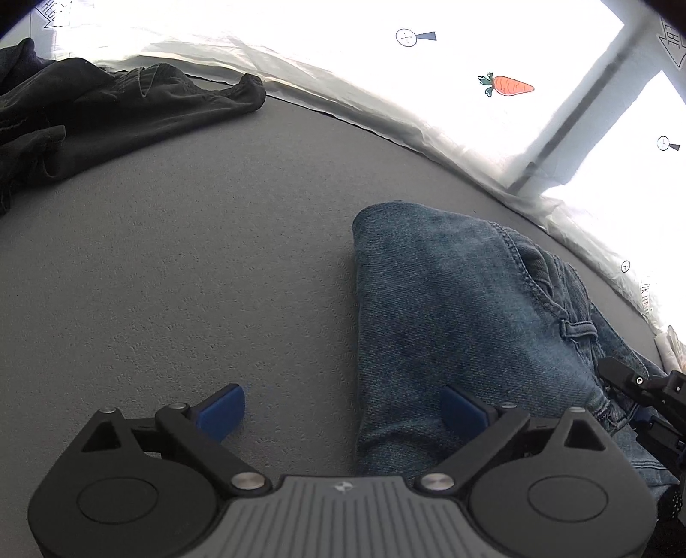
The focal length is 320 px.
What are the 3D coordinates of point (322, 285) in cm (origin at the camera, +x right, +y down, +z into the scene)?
(-1.3, -1.8, 21.1)

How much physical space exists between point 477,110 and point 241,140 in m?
0.301

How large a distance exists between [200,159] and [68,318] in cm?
17.2

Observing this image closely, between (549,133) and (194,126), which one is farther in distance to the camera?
(549,133)

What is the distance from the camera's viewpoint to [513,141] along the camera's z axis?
13.68 inches

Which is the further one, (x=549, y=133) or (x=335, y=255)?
(x=549, y=133)

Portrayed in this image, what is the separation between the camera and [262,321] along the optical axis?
182mm

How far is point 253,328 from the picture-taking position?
0.178 meters

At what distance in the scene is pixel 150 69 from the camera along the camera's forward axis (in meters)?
0.210

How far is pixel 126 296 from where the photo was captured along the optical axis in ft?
0.515

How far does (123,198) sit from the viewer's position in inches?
7.42

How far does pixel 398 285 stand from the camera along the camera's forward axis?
0.171m

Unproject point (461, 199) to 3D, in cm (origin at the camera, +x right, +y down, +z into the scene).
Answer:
(14.6, -13.8, 35.5)

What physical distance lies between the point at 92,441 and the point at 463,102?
0.471m

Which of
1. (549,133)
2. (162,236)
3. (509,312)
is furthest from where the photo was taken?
(549,133)

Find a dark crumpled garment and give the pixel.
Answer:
(86, 115)

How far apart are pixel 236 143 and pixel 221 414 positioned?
25.5 cm

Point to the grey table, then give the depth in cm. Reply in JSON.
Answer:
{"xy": [193, 257], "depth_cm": 18.7}

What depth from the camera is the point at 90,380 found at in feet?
0.415
